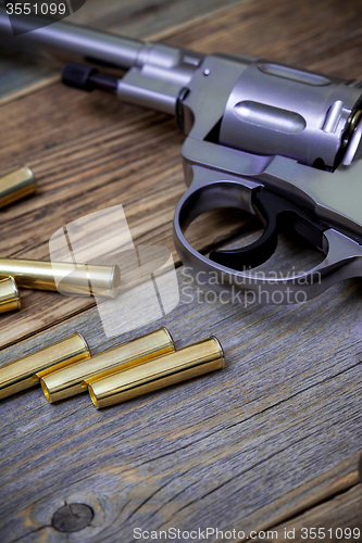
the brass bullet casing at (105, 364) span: 4 cm
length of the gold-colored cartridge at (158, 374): 4 cm
